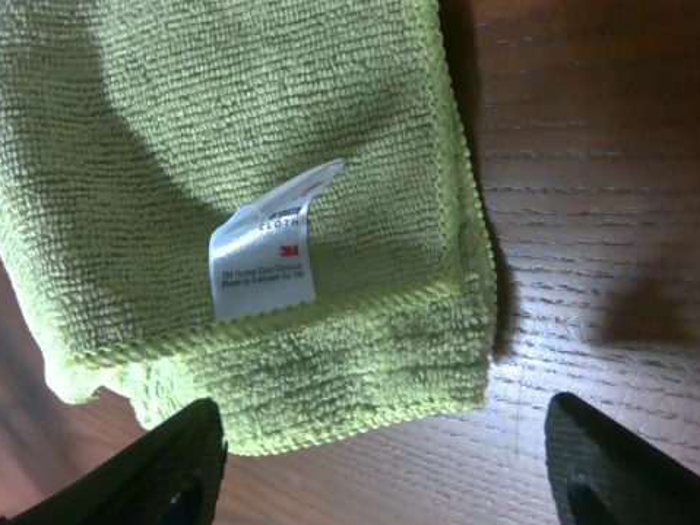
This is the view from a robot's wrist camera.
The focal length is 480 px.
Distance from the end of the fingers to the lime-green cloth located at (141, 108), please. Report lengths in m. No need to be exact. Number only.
0.09
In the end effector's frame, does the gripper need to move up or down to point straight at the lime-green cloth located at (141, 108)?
up
